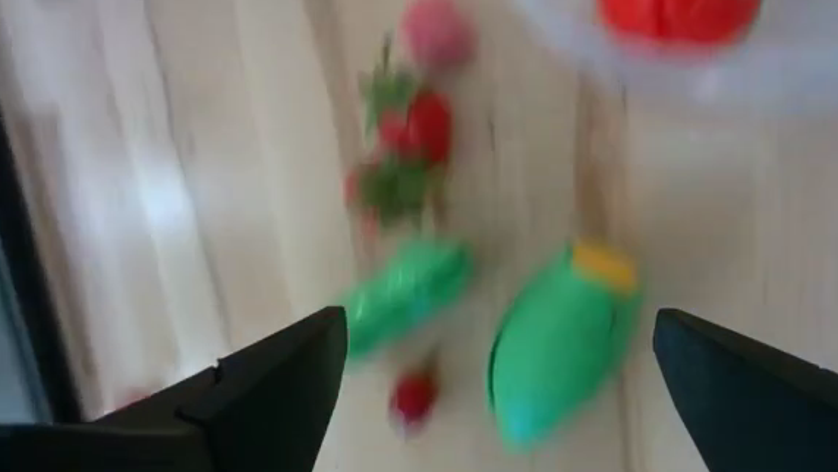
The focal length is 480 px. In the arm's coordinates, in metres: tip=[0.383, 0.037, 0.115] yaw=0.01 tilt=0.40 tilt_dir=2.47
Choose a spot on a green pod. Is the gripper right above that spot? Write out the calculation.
Green pod: pixel (570, 318)
Going straight down, the gripper lands at: (545, 280)
Error right in the picture ~ 0.010 m
Error up in the picture ~ -0.012 m
Picture right, in the arm's axes = (cos(yaw), sin(yaw)) = (cos(0.01), sin(0.01)) = (1.000, 0.010)
Picture up, in the arm's axes = (-sin(yaw), cos(yaw)) = (-0.010, 1.000)
Move = error right * picture right + error up * picture up = 0.010 * (1.000, 0.010) + (-0.012) * (-0.010, 1.000) = (0.010, -0.012) m
New position = tip + move = (0.383, 0.037) + (0.010, -0.012) = (0.393, 0.025) m
Length of the move = sqrt(0.010**2 + (-0.012)**2) = 0.016 m
Lined up (within 0.02 m)? 0.016 < 0.02, so yes
